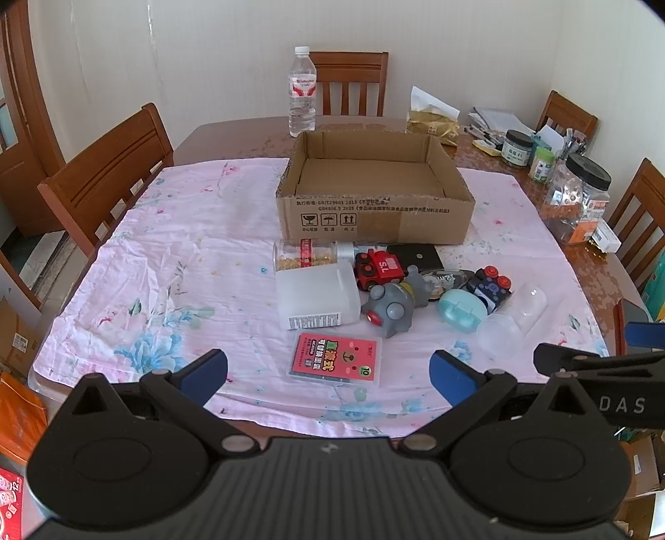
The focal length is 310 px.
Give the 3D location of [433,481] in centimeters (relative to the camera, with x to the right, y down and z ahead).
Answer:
(1.9, 3.8, 4.6)

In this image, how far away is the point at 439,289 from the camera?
1.143ft

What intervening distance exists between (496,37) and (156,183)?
157.5cm

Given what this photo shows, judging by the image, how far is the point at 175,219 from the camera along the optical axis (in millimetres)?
456

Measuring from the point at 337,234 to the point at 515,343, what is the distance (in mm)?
254

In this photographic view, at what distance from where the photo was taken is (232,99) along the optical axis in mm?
1283

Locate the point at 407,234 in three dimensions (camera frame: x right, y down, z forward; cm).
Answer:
(10.2, -5.8, 39.6)

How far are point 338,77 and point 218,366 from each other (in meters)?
1.406

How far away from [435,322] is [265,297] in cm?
19.5

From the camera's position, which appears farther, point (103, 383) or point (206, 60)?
point (206, 60)

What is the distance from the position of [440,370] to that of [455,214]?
0.291 meters

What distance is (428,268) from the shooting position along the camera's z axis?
372 millimetres

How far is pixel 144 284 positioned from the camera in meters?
0.362

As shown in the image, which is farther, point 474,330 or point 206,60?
point 206,60

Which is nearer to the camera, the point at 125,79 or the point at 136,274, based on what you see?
the point at 136,274

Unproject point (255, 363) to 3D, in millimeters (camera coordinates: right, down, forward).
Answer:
(-74, 85, 296)

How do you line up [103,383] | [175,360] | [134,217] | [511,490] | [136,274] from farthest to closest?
[134,217] → [136,274] → [175,360] → [103,383] → [511,490]

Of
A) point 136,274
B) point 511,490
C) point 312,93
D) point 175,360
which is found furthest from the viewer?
point 312,93

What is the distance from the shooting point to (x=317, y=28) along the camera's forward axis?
3.402 feet

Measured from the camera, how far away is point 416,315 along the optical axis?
335 millimetres

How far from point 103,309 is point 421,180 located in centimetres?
53.8

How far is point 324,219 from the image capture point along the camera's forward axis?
38.1 centimetres

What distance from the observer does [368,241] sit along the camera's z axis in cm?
40.7
